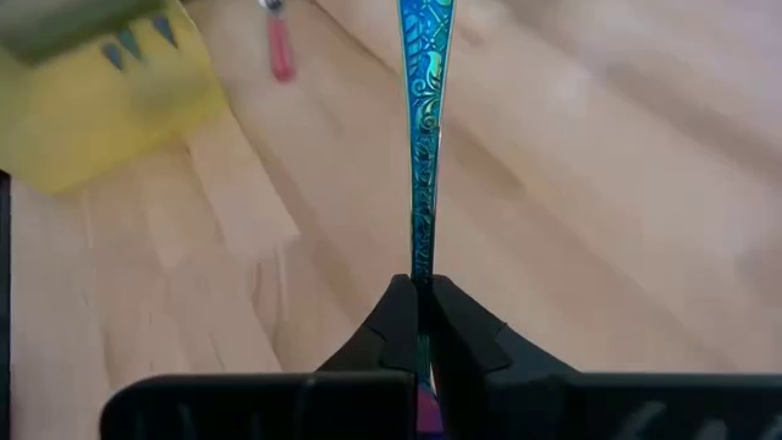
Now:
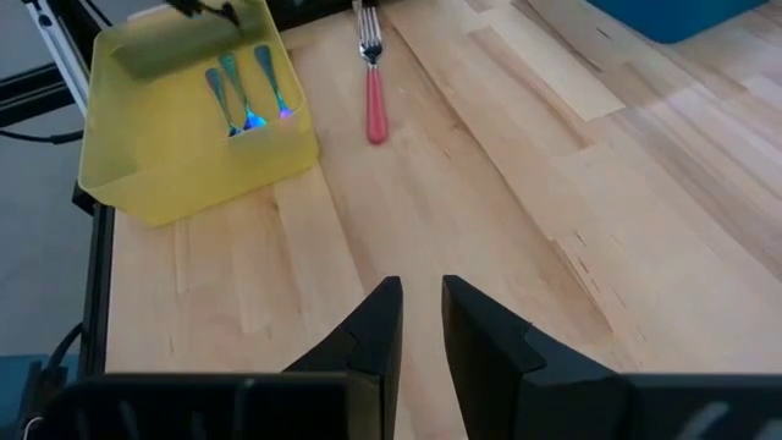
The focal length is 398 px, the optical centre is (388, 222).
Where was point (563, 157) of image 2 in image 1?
[465, 61]
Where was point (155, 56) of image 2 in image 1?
[42, 36]
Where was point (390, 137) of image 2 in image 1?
[297, 73]
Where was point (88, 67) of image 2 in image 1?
out of view
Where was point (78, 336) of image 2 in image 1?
out of view
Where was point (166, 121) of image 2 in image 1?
[64, 98]
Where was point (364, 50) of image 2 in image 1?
[266, 5]
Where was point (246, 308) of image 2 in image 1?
[163, 247]
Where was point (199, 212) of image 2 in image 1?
[106, 171]
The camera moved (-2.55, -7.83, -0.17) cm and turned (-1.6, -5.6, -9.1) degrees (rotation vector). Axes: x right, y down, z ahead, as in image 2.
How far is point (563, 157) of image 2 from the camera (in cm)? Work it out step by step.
Match in image 1: (465, 61)
Lens distortion: small
With the camera's turn undone = (465, 61) rotated by (1.6, 5.6, 9.1) degrees = (534, 61)
Disparity in y = 61 − 157 = -96 px
Pixels from centre = 61 − 222 = -161 px
Depth = (focal length × move down − pixels from centre × move ahead) ÷ disparity = (398 × (-7.83) − (-161) × (-0.17)) ÷ (-96) = (-3116.34 − 27.37) ÷ (-96) = -3143.71 ÷ (-96) = 32.7 cm
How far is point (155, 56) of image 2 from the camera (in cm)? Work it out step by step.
Match in image 1: (42, 36)
Lens distortion: small
With the camera's turn undone = (42, 36) rotated by (1.6, 5.6, 9.1) degrees = (132, -11)
Disparity in y = -11 − 56 = -67 px
Pixels from centre = -11 − 222 = -233 px
Depth = (focal length × move down − pixels from centre × move ahead) ÷ disparity = (398 × (-7.83) − (-233) × (-0.17)) ÷ (-67) = (-3116.34 − 39.61) ÷ (-67) = -3155.95 ÷ (-67) = 47.1 cm
